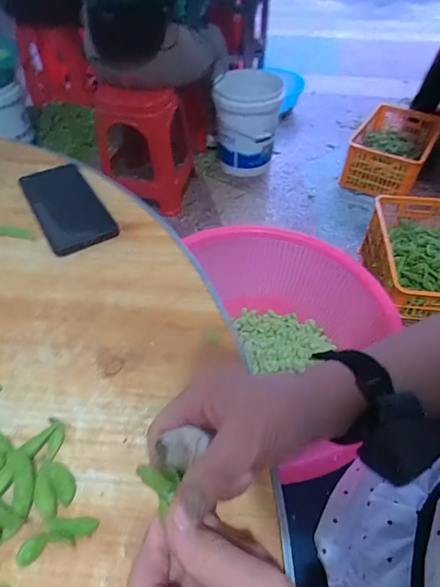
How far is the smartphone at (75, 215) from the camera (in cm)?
44.3
